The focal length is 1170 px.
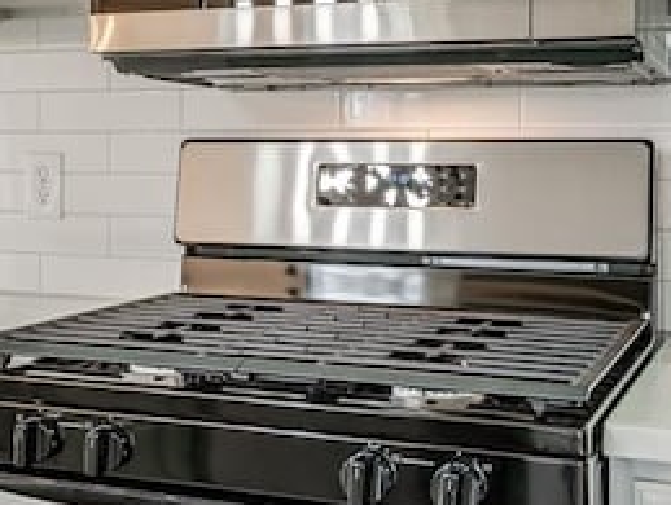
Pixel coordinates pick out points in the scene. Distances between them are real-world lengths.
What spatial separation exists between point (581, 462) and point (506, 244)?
2.01ft

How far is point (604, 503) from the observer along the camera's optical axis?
4.14 ft

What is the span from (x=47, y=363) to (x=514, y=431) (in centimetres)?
58

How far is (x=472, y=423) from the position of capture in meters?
1.23

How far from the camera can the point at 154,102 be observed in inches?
82.0

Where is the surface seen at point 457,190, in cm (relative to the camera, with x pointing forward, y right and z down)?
(181, 19, -10)

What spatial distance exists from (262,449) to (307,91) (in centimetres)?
84

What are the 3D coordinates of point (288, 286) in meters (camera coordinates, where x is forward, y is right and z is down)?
(1.89, -0.08, 0.05)

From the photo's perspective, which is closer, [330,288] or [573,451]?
[573,451]

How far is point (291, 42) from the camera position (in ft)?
5.11

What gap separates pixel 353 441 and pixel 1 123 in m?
1.22

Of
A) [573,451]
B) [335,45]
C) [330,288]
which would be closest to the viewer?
[573,451]

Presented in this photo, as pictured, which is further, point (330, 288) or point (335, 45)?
point (330, 288)

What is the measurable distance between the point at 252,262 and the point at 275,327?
0.32 meters

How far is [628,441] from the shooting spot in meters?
1.24

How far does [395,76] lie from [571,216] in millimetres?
346

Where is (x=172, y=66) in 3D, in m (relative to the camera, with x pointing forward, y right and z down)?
(1.72, -0.24, -0.28)

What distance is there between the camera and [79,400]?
54.9 inches

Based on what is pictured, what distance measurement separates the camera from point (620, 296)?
5.62 feet

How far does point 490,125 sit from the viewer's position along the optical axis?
187 cm

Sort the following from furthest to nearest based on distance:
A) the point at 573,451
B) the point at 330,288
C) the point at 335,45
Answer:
the point at 330,288, the point at 335,45, the point at 573,451

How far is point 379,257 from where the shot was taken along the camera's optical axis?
6.04 feet
